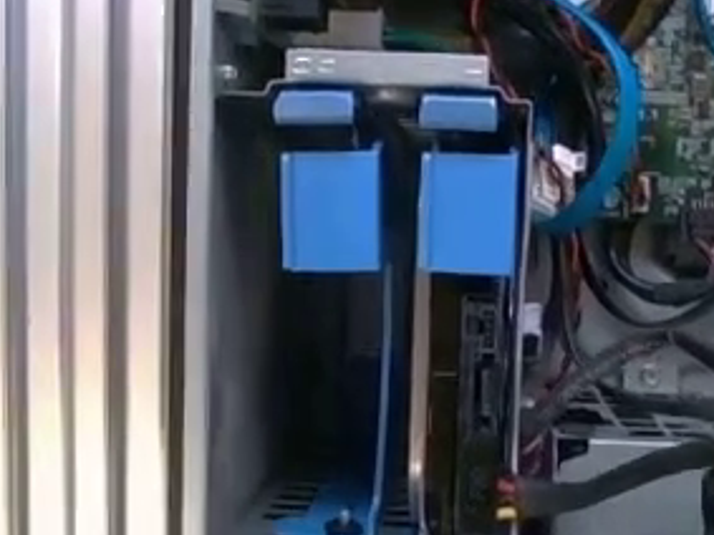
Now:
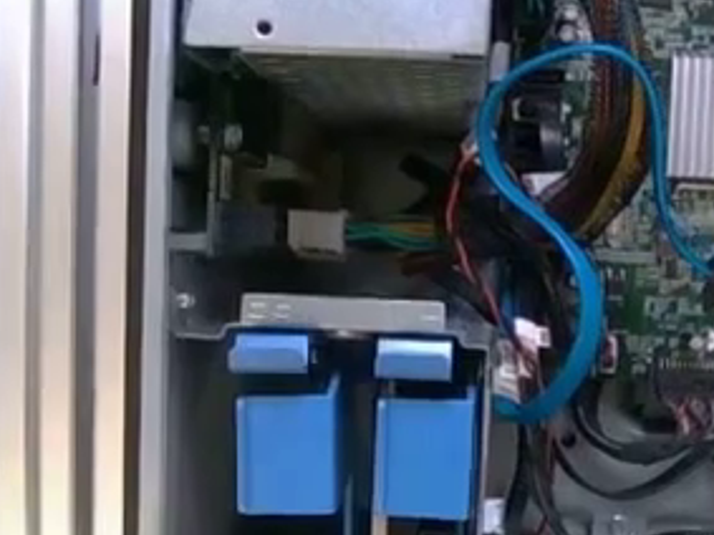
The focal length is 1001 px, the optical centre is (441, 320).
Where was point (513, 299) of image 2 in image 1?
[549, 123]
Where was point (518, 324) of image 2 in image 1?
[555, 149]
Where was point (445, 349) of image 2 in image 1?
[489, 102]
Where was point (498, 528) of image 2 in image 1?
[535, 331]
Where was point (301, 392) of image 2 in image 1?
[346, 149]
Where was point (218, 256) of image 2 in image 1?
[260, 36]
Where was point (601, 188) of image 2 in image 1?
[636, 0]
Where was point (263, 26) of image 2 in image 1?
out of view
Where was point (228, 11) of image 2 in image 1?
out of view
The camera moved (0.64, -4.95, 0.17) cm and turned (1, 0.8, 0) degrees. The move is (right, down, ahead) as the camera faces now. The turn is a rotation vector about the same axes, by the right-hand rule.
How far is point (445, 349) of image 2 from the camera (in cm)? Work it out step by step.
Same point in image 1: (489, 102)
Lens distortion: small
With the camera's turn undone = (489, 102) rotated by (-1, -0.8, 0) degrees = (475, 120)
Shift in y = 120 - 349 = -229 px
Pixels from centre = 120 - 320 = -200 px
Depth = (focal length * move down - pixels from centre * move ahead) / shift = (1001 * (-4.95) - (-200) * 0.17) / (-229) = (-4954.95 - (-34)) / (-229) = -4920.95 / (-229) = 21.5 cm
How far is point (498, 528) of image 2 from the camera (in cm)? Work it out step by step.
Same point in image 1: (535, 331)
Lens distortion: small
With the camera's turn undone = (535, 331) rotated by (-1, -0.8, 0) degrees = (521, 348)
Shift in y = 348 - 528 = -180 px
Pixels from centre = 348 - 320 = 28 px
Depth = (focal length * move down - pixels from centre * move ahead) / shift = (1001 * (-4.95) - 28 * 0.17) / (-180) = (-4954.95 - 4.76) / (-180) = -4959.71 / (-180) = 27.6 cm
